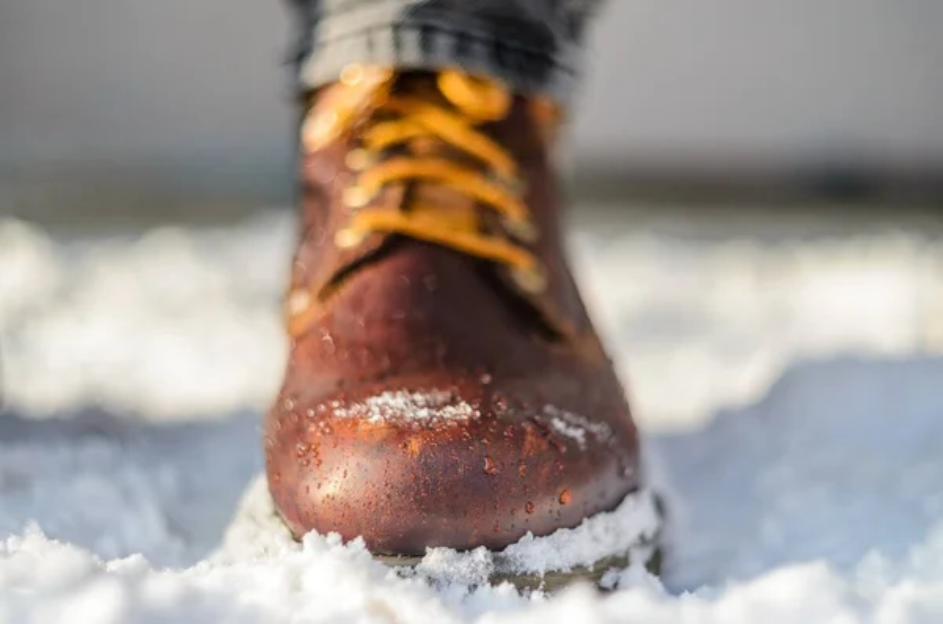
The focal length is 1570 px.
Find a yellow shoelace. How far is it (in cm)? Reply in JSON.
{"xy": [434, 170], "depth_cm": 47.4}
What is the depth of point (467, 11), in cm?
47.5
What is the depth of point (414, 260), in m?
0.468
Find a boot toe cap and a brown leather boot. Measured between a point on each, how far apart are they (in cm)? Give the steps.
Boot toe cap: at (443, 469), depth ≈ 43.0 cm
Brown leather boot: at (439, 330), depth ≈ 45.9 cm
Difference in the image plane ≈ 3.8 cm
Depth difference = 45.9 - 43.0 = 2.9 cm
Distance = √(difference in the image plane² + depth difference²) = √(3.8² + 2.9²) = 4.8 cm
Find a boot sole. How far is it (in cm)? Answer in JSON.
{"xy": [566, 577], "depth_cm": 43.4}
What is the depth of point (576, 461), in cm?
44.8
